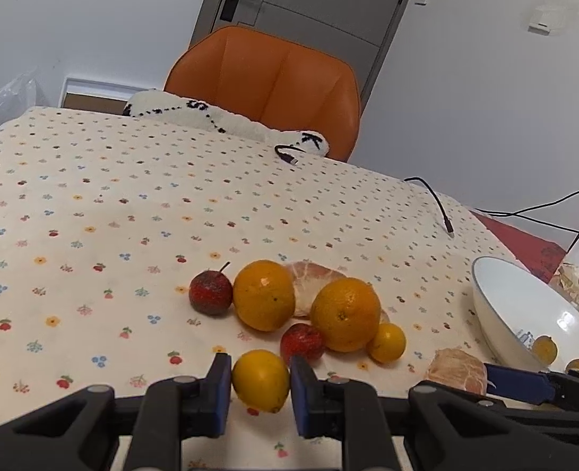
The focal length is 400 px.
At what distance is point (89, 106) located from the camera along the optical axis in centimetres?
141.4

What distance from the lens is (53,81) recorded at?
1.374 meters

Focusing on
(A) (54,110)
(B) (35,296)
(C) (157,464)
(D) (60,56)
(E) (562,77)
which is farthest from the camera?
(D) (60,56)

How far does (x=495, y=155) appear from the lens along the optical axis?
3.802 ft

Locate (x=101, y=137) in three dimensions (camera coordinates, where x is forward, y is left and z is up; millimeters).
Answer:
(387, 203, 110)

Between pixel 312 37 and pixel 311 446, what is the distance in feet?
5.843

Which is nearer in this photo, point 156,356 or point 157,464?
point 157,464

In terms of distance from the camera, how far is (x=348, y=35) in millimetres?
1674

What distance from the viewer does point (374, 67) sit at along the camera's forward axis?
1.797 meters

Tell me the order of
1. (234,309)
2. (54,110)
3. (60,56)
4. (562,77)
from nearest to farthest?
1. (234,309)
2. (54,110)
3. (562,77)
4. (60,56)

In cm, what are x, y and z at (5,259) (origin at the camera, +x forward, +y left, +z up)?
(19.0, 16.7, -1.1)

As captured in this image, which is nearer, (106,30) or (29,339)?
(29,339)

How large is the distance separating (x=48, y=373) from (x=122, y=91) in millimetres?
1632

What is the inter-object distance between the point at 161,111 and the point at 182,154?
46.5 centimetres

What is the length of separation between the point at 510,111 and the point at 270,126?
794 millimetres

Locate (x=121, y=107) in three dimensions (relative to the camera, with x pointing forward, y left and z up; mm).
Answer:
(1463, 678, 540)

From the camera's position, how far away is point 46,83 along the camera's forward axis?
4.484 feet

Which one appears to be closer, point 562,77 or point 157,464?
point 157,464

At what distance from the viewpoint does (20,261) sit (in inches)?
7.61

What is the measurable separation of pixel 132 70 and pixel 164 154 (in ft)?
4.450

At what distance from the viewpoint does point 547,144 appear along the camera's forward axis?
969 mm

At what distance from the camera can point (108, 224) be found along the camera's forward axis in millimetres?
257

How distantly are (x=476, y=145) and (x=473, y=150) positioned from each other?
21 millimetres
